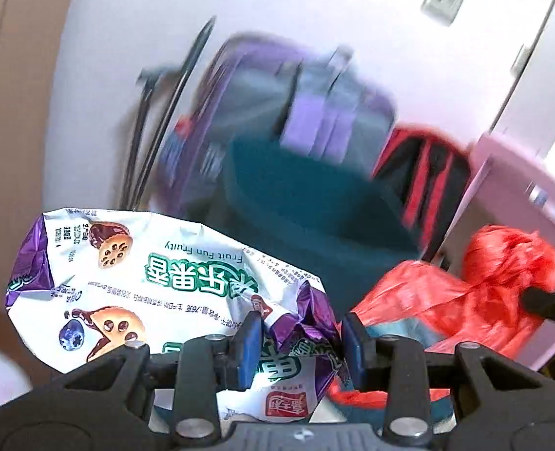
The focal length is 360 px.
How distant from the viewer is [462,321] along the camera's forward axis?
23.4 cm

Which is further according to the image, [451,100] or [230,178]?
[451,100]

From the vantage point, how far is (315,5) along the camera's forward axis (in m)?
0.62

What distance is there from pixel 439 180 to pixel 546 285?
61.9cm

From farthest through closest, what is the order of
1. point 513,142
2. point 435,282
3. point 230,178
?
point 513,142
point 230,178
point 435,282

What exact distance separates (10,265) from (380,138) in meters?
0.87

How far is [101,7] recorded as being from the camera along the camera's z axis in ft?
1.82

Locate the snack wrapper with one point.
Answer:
[150,284]

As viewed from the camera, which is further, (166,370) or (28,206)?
(28,206)

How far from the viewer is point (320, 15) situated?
0.63m

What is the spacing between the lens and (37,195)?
2.136ft

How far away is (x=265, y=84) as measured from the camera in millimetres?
503

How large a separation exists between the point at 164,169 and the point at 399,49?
540mm

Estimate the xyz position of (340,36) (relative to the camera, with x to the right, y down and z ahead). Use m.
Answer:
(0.123, -0.383, 0.659)

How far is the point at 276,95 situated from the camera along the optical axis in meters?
0.51

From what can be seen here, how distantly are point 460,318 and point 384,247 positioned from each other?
0.22 metres

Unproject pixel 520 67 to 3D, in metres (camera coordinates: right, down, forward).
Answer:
(0.608, -0.407, 0.709)

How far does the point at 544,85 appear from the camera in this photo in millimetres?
638
